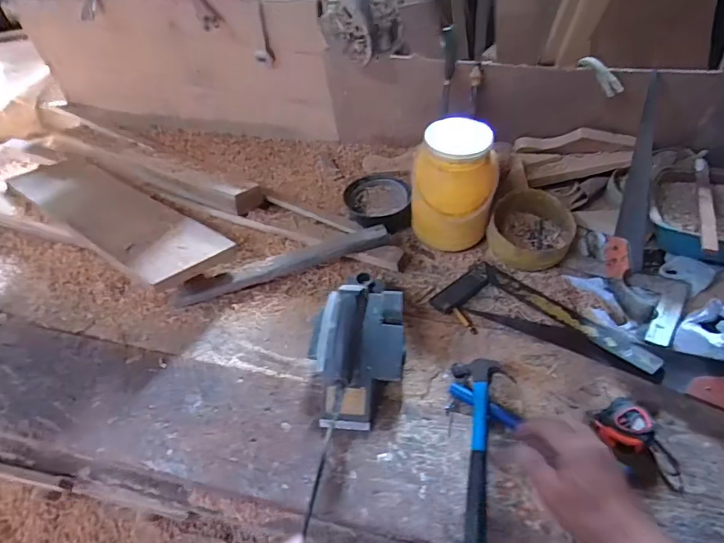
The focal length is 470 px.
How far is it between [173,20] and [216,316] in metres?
0.73

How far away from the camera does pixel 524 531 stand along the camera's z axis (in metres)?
0.59

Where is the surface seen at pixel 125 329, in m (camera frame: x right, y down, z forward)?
(-0.438, 0.108, 0.908)

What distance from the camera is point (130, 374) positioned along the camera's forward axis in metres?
0.83

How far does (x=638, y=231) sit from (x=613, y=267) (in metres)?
0.08

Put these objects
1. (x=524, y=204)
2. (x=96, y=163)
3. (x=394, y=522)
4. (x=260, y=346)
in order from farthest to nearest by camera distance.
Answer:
(x=96, y=163)
(x=524, y=204)
(x=260, y=346)
(x=394, y=522)

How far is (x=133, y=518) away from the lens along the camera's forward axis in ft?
4.51

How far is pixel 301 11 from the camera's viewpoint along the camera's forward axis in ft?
3.21

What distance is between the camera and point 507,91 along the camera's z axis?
967 mm

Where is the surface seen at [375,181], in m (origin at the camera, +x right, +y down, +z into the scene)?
(0.033, -0.199, 1.029)

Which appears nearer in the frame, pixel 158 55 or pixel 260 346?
pixel 260 346

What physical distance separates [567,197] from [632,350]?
15.20 inches

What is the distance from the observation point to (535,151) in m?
1.00

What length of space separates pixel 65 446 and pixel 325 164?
0.77 m

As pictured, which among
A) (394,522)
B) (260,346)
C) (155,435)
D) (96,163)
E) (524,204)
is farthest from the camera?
(96,163)

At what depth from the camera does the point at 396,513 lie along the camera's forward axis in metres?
0.63

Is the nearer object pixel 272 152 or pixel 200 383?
pixel 200 383

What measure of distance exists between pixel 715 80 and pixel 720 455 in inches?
25.66

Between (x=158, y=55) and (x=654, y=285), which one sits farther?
(x=158, y=55)

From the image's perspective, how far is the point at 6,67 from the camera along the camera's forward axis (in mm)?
2288

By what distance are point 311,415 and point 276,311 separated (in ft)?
0.74

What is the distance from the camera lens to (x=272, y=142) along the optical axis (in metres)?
1.27

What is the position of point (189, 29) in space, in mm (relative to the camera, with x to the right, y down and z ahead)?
(-406, -574, 1144)
